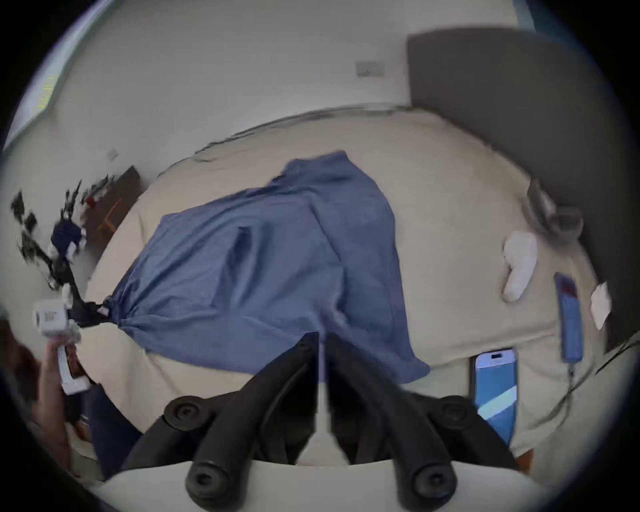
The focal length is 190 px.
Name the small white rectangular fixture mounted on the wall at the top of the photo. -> a wall socket or switch plate
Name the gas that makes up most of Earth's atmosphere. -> nitrogen
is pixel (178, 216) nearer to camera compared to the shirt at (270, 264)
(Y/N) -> N
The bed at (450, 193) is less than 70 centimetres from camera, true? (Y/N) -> Y
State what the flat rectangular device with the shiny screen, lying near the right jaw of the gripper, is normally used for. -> calls, messages and apps
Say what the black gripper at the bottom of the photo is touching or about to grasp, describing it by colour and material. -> blue fabric
